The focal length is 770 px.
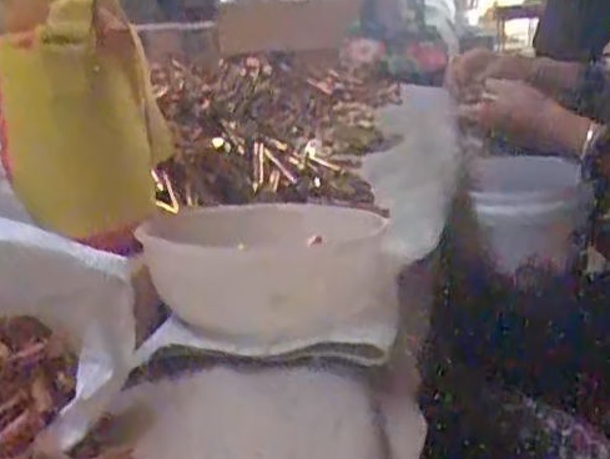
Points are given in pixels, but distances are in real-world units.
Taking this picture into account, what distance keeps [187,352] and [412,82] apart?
28.36 inches

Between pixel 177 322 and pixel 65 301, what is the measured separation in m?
0.09

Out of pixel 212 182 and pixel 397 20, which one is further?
pixel 397 20

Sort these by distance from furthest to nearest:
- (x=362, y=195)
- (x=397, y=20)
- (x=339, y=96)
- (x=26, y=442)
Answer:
(x=397, y=20)
(x=339, y=96)
(x=362, y=195)
(x=26, y=442)

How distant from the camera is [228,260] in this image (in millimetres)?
433

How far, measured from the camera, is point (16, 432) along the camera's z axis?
354mm

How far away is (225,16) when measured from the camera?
1267mm

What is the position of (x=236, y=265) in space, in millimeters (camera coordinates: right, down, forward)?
(-38, 20, 435)

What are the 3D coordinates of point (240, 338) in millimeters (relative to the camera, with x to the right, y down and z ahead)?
(-37, 62, 443)

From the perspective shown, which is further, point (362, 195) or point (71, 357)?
point (362, 195)

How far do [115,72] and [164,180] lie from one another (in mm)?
136

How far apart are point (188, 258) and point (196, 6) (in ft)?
3.92

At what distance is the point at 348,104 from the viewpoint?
0.97 metres

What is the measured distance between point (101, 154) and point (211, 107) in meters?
0.21

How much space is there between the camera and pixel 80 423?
0.37 m

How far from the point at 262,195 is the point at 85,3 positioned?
255 mm

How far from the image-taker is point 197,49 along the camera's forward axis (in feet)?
4.21

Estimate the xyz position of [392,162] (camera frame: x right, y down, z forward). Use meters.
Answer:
(0.102, -0.078, 0.904)

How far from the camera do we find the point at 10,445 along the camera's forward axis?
13.75 inches

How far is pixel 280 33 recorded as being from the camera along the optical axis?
4.396ft

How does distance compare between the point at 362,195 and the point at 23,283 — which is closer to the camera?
the point at 23,283

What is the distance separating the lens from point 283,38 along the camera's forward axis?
1.32 m

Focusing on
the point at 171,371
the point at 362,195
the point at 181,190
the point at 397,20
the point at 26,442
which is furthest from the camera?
the point at 397,20
